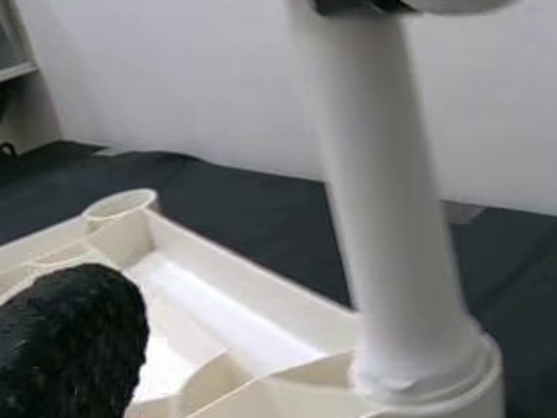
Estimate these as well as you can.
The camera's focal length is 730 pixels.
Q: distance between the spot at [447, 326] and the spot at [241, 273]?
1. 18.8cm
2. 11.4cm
1.
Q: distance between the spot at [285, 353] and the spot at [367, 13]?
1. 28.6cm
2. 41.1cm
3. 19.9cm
3.
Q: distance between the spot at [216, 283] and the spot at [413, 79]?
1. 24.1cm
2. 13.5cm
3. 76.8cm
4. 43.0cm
1.
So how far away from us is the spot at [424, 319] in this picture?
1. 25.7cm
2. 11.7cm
1.
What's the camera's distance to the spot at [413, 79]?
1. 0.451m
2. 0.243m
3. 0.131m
2.
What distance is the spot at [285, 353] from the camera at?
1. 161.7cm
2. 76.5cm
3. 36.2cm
3.
